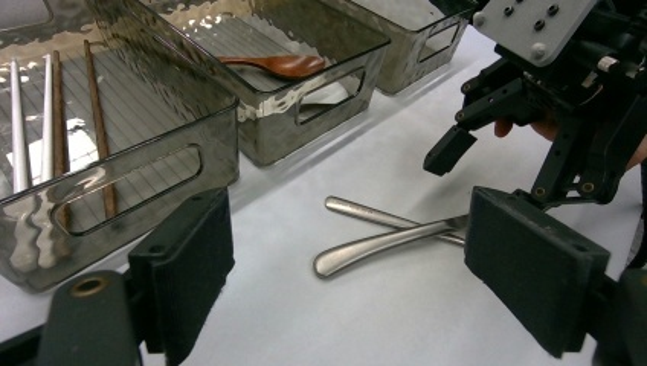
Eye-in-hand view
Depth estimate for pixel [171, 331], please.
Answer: 0.069 m.
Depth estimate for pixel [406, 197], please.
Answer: 0.283 m.
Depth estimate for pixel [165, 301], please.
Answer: 0.067 m.
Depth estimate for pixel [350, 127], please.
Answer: 0.333 m.
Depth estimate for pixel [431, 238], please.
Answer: 0.260 m.
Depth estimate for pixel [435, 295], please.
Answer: 0.230 m.
